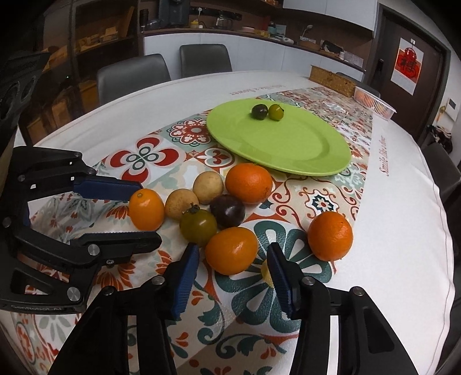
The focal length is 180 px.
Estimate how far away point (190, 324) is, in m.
0.095
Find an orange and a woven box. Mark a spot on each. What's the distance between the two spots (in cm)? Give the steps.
Orange: at (231, 250), depth: about 10.7 cm
Woven box: at (341, 85), depth: about 66.1 cm
Offset in the image plane: about 84.6 cm
Depth offset = 66.1 - 10.7 = 55.4 cm
Straight-line distance = sqrt(offset in the image plane^2 + depth offset^2) = sqrt(84.6^2 + 55.4^2) = 101.1 cm
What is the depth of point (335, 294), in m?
0.067
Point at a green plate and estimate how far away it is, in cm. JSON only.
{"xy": [300, 143], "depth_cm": 23.8}
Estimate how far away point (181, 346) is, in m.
0.083
